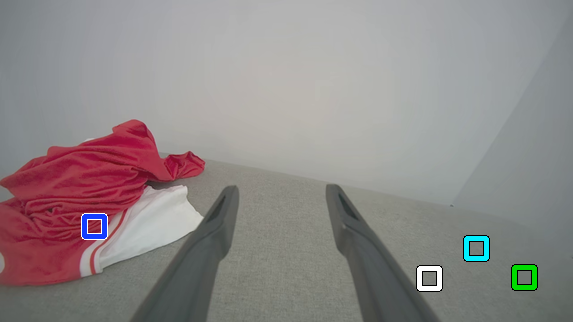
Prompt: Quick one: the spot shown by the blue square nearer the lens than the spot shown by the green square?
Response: Yes.

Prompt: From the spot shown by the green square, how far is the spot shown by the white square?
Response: Around 16.0 centimetres.

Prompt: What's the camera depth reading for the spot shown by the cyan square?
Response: Around 31.1 centimetres.

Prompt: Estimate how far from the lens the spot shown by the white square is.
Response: Around 25.6 centimetres.

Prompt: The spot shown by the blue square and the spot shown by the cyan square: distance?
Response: Around 49.9 centimetres.

